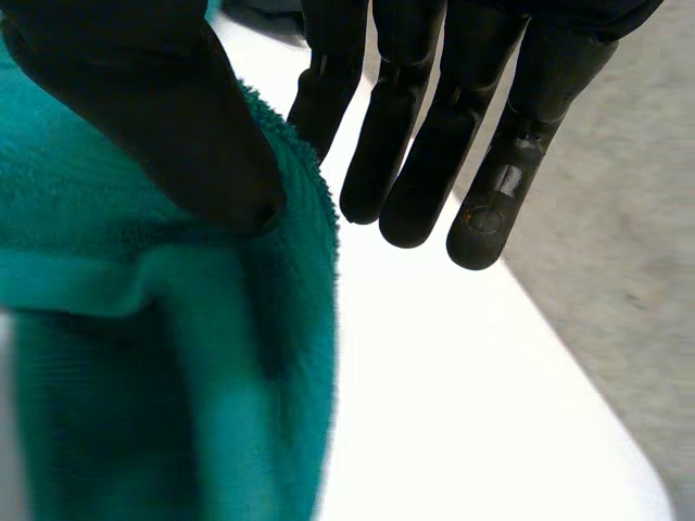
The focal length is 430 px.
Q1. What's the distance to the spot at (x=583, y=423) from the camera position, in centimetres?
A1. about 48.0cm

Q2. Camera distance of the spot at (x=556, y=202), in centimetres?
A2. about 58.8cm

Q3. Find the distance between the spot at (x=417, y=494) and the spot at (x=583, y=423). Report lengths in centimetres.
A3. about 34.1cm

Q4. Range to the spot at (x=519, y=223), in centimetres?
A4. about 61.7cm

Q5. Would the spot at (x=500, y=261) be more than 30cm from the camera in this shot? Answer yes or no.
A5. yes

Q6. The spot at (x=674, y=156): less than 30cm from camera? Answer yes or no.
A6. no

